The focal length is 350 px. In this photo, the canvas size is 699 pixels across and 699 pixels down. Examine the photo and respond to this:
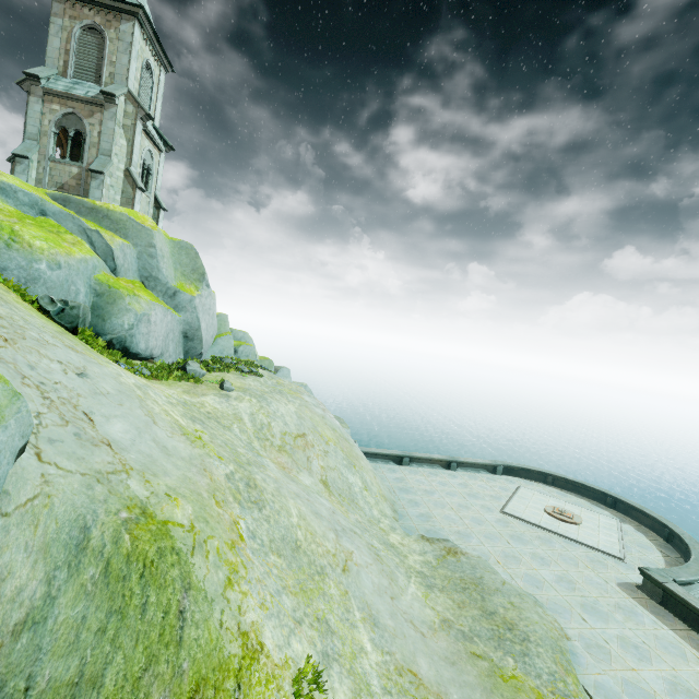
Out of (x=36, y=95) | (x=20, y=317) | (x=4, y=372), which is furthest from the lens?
(x=36, y=95)

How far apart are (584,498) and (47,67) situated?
4525 centimetres

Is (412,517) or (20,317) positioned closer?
(20,317)

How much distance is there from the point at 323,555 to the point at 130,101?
94.9 feet

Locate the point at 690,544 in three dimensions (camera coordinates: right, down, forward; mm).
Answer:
(17334, 9901, 17750)

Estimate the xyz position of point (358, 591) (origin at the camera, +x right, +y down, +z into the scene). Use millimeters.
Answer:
(261, 6797, 9820)

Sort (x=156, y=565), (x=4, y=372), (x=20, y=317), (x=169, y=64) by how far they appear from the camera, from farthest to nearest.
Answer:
(x=169, y=64) > (x=20, y=317) > (x=4, y=372) > (x=156, y=565)

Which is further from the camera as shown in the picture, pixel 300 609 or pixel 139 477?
pixel 300 609

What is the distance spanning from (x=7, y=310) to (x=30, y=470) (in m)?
4.75

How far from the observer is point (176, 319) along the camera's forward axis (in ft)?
60.1

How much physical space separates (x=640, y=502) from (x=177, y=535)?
102 meters

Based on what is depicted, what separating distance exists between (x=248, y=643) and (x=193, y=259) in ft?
61.6

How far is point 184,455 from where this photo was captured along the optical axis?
8.15 metres

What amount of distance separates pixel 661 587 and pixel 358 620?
533 inches

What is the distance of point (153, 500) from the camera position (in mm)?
6168

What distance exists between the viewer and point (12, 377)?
6160 millimetres

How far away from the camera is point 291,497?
10711 mm

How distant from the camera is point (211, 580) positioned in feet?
20.1

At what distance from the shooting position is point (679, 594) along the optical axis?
13.4 m

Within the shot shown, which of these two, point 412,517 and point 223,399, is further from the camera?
point 412,517

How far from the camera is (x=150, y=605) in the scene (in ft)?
17.1

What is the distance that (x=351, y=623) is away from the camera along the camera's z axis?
8664 millimetres

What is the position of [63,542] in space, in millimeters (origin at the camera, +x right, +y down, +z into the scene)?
(-4086, 2758, 5000)
